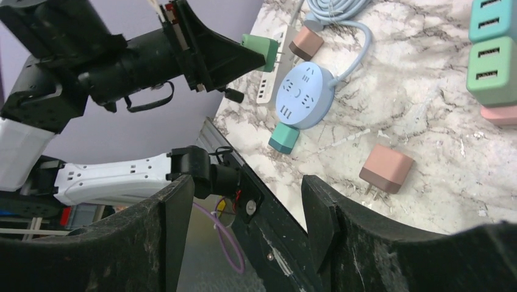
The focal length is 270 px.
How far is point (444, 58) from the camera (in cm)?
29.0
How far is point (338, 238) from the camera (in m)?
0.09
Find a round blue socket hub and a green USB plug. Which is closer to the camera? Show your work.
Round blue socket hub: at (306, 92), depth: about 41.8 cm
Green USB plug: at (492, 58), depth: about 19.3 cm
Compare the depths: 19.3 < 41.8
Closer: green USB plug
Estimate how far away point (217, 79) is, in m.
0.33
